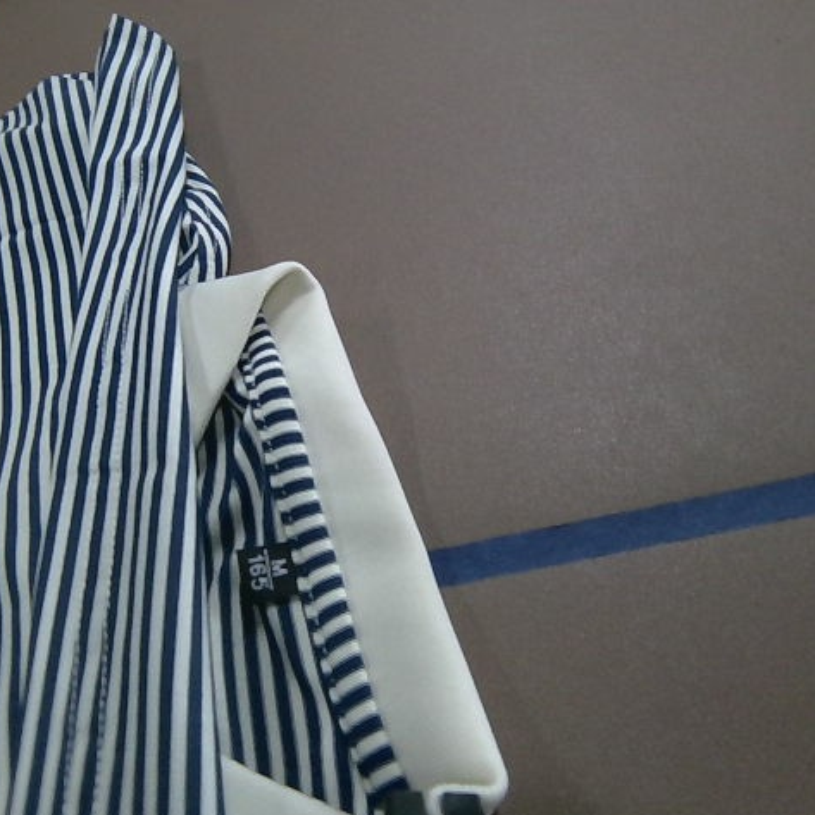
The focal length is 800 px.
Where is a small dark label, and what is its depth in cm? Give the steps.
Location: (269, 581)
Edges: (262, 548), (271, 602)
Apparent size = √((271 - 262)² + (602 - 548)²) = 55 px
Actual size ≈ 1.3 cm
Depth = focal length × actual size / apparent size = 800 × 1.3 / 55 = 18.9 cm
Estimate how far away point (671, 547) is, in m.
0.186
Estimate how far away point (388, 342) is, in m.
0.234
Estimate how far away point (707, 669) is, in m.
0.170
